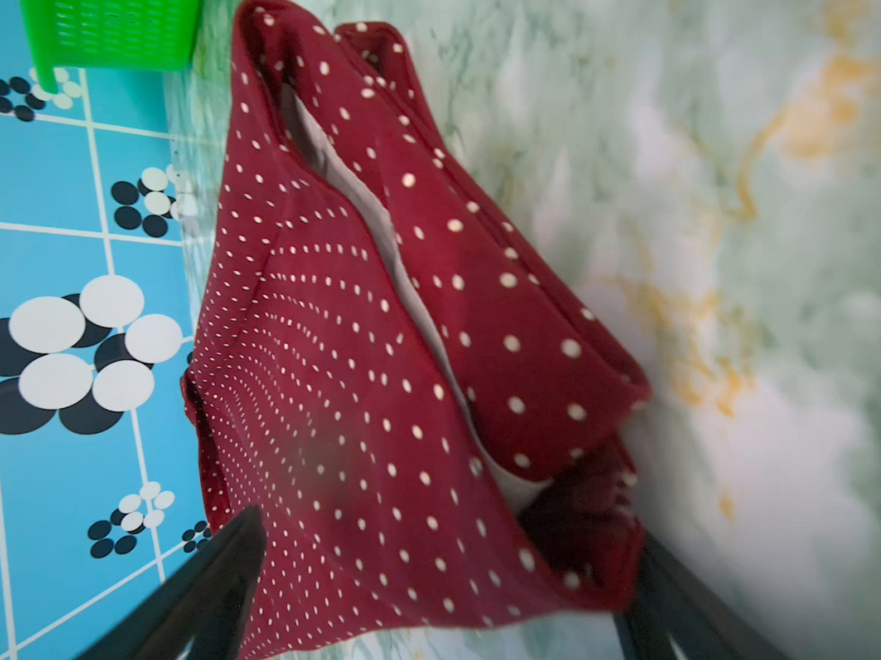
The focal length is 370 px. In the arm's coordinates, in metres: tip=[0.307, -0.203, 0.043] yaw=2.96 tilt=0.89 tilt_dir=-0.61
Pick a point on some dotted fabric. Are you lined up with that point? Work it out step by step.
Dotted fabric: pixel (329, 419)
Spot straight below the gripper: (444, 512)
Gap right in the image: about -0.082 m
Gap up in the image: about -0.003 m
Image right, in the arm's axes = (cos(yaw), sin(yaw)) = (cos(2.96), sin(2.96)) = (-0.984, 0.181)
Image up, in the arm's axes = (-sin(yaw), cos(yaw)) = (-0.181, -0.984)
Move = gap right * image right + gap up * image up = -0.082 * (-0.984, 0.181) + (-0.003) * (-0.181, -0.984) = (0.081, -0.012) m
New position = tip + move = (0.307, -0.203) + (0.081, -0.012) = (0.388, -0.215) m
Length of the move = sqrt(0.081^2 + (-0.012)^2) = 0.082 m
Lined up (within 0.02 m)? 0.082 >= 0.02, so no
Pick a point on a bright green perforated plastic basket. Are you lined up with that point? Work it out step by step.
Bright green perforated plastic basket: pixel (83, 33)
Spot straight below the gripper: (444, 512)
Gap right in the image: about -0.320 m
Gap up in the image: about 0.217 m
Image right, in the arm's axes = (cos(yaw), sin(yaw)) = (cos(2.96), sin(2.96)) = (-0.984, 0.181)
Image up, in the arm's axes = (-sin(yaw), cos(yaw)) = (-0.181, -0.984)
Move = gap right * image right + gap up * image up = -0.320 * (-0.984, 0.181) + 0.217 * (-0.181, -0.984) = (0.276, -0.271) m
New position = tip + move = (0.307, -0.203) + (0.276, -0.271) = (0.583, -0.474) m
Length of the move = sqrt(0.276^2 + (-0.271)^2) = 0.387 m
Lined up (within 0.02 m)? 0.387 >= 0.02, so no
